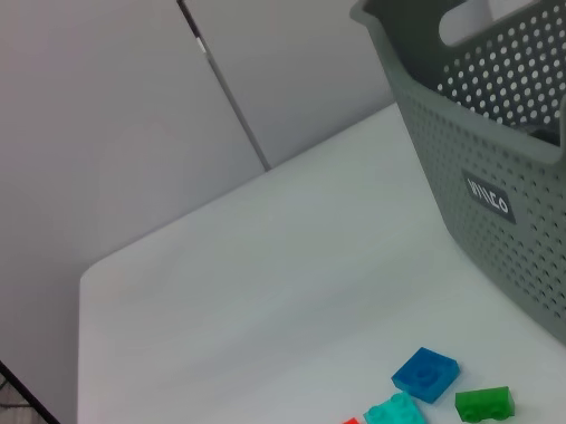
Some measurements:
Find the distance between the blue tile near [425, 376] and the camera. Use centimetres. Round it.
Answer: Estimated at 44 centimetres.
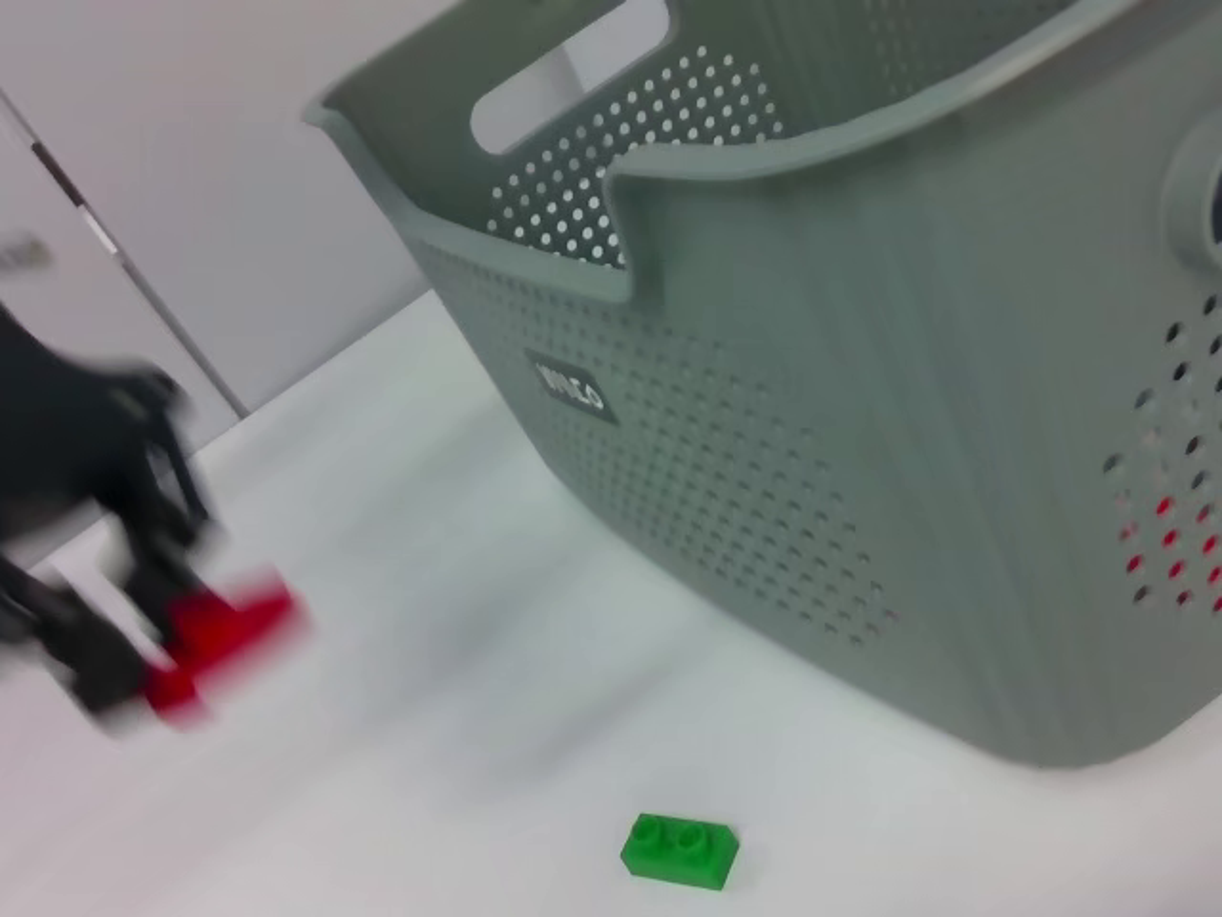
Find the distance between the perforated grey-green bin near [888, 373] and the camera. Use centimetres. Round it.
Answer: Estimated at 23 centimetres.
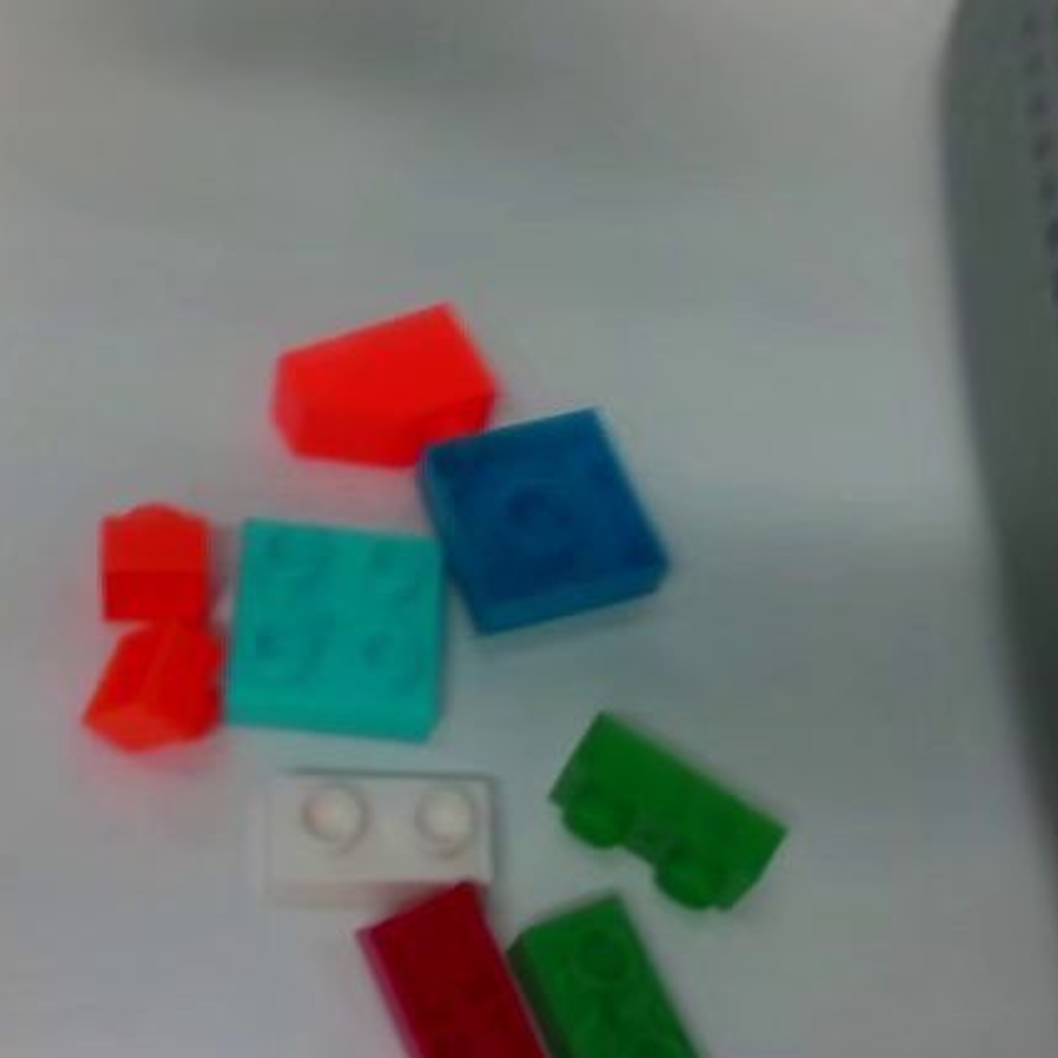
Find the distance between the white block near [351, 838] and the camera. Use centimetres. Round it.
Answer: Estimated at 21 centimetres.
